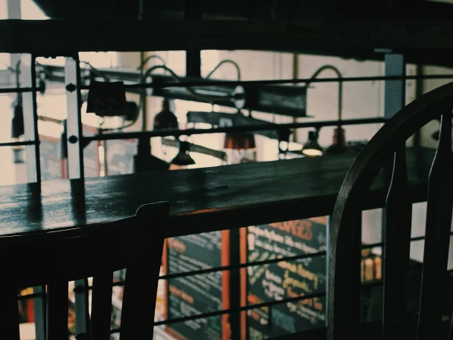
Prompt: I'd like to know the width of the metal pole @ <30, 119>. In m, please.
Response: 0.04m.

Prompt: What distance is the vertical railing bar @ <36, 119> from the camera at? In m, please.
Response: 3.31m.

Prompt: The metal pole @ <30, 119> from the vertical railing bar @ <36, 119>, distance? In m, please.
Response: 0.06m.

Prompt: What's the z-distance of the metal pole @ <30, 119> from the camera? In m, please.
Response: 3.36m.

